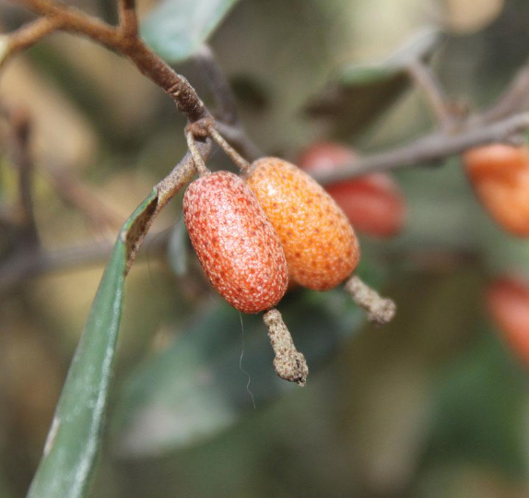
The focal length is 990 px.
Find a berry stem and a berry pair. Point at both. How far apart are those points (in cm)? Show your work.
Berry stem: pixel (285, 349), depth ≈ 9.2 cm
Berry pair: pixel (268, 233), depth ≈ 9.2 cm
Gap across the image ≈ 1.1 cm
Depth gap = 9.2 - 9.2 = 0.0 cm
Distance = sqrt(gap across the image^2 + depth gap^2) = sqrt(1.1^2 + 0.0^2) = 1.1 cm
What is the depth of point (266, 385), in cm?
13.7
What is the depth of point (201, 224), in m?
0.092
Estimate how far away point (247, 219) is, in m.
0.091
